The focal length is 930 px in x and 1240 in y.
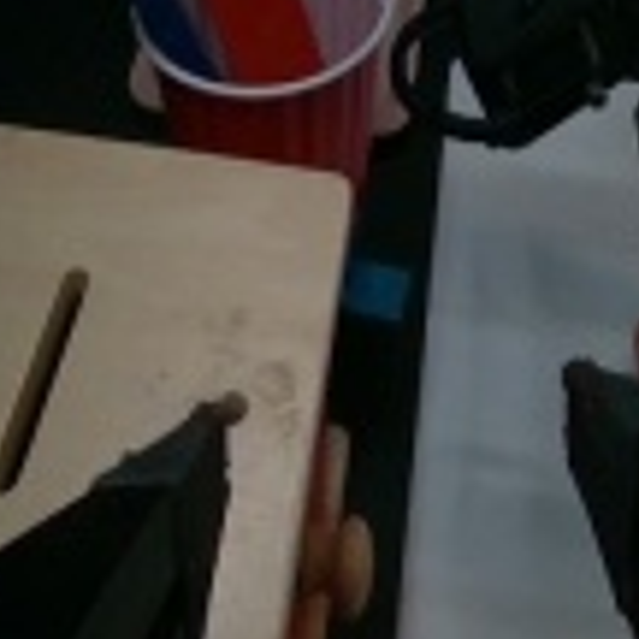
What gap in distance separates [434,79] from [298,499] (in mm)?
307

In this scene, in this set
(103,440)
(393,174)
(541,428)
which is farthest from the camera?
(393,174)

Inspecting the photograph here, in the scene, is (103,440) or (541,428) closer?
(103,440)

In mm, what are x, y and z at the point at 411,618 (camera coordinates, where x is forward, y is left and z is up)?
(332, -33, -80)

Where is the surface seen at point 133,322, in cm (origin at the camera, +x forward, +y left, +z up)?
(26.7, 5.2, 0.0)

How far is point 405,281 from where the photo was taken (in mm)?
403

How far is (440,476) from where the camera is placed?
36.2 cm

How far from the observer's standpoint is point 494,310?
0.406 m

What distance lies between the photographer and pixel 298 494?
0.775 ft

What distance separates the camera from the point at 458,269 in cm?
42.0

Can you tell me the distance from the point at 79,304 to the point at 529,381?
0.627ft

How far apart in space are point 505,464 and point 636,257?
0.112 meters

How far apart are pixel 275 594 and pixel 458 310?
20.6 centimetres

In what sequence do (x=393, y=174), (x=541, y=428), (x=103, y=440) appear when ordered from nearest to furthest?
(x=103, y=440), (x=541, y=428), (x=393, y=174)

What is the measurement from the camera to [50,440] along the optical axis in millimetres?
246

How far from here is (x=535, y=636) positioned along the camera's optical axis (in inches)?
12.84

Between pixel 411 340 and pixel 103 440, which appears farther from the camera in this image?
pixel 411 340

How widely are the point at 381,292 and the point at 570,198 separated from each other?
10.9cm

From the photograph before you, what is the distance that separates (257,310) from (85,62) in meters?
0.304

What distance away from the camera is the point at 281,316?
266 mm

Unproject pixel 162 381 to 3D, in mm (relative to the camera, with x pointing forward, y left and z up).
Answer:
(255, 42, -12)

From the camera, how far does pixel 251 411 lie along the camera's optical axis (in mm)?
249
